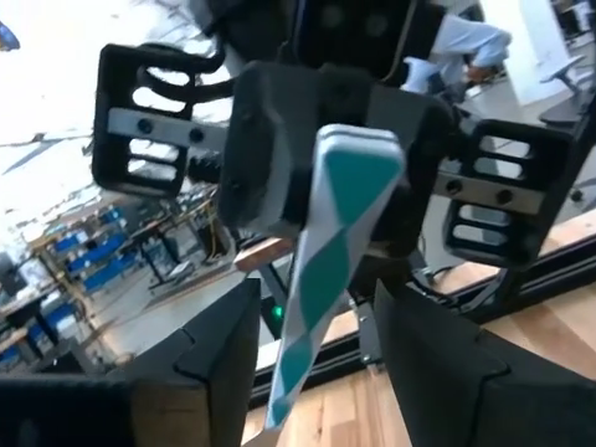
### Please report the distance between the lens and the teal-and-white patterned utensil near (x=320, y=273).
approximately 79 millimetres

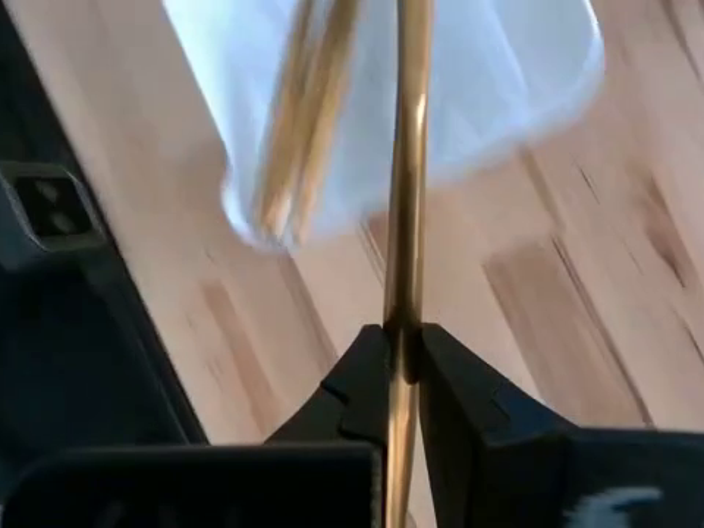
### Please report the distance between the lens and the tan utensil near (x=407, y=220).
approximately 104 millimetres

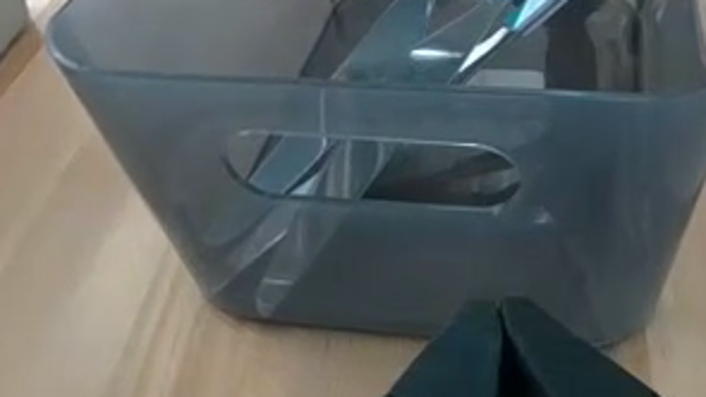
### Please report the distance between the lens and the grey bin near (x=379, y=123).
approximately 144 millimetres

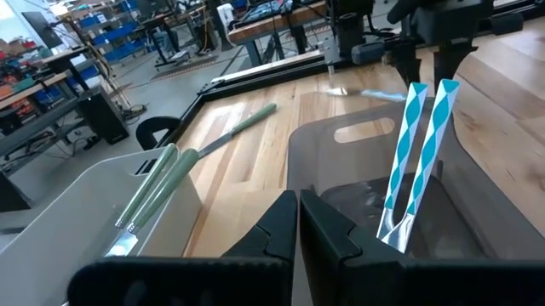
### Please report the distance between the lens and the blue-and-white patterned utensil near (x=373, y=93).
approximately 452 millimetres

